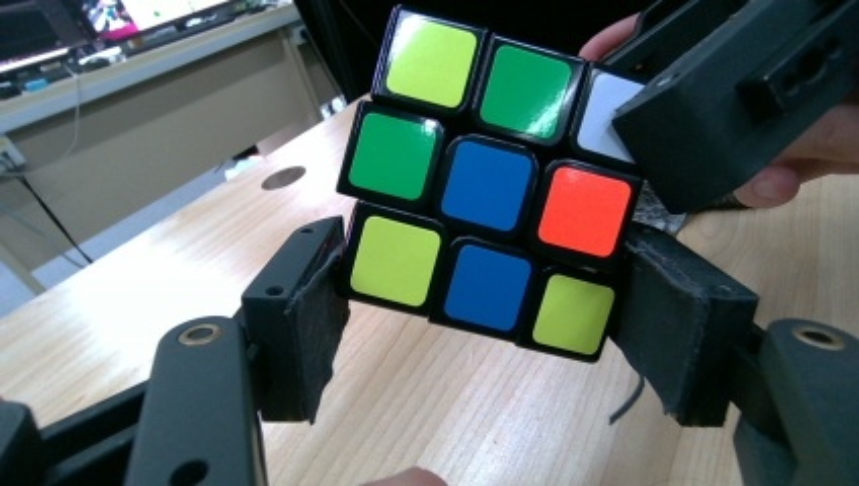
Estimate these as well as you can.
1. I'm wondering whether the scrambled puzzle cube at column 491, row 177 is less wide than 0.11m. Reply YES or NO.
YES.
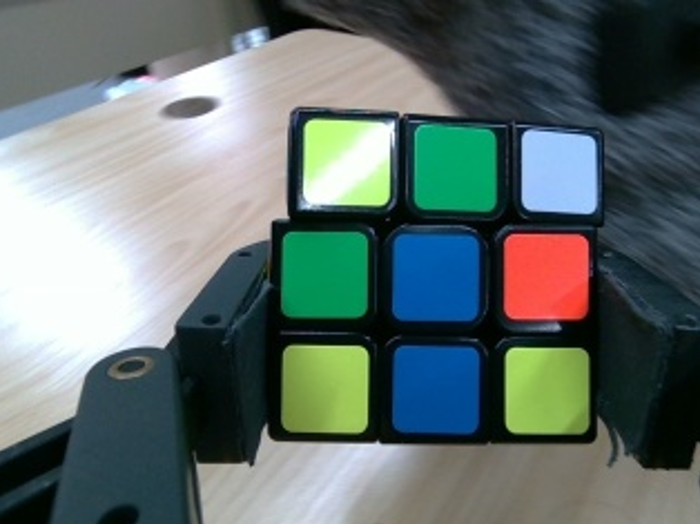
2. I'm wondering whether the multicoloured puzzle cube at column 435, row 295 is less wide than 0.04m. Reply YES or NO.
NO.
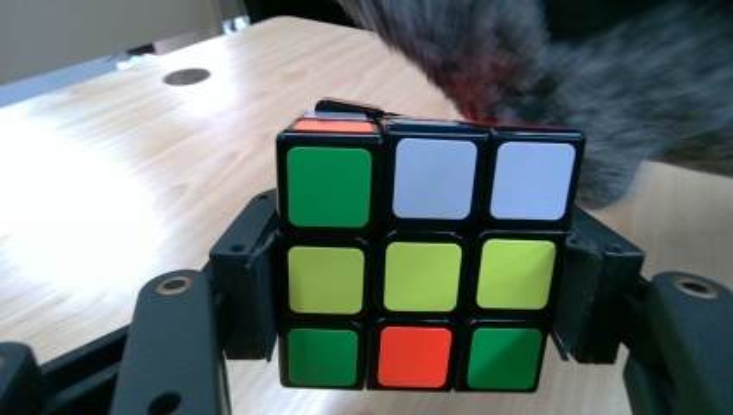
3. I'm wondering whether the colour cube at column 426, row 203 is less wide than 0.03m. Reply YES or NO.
NO.
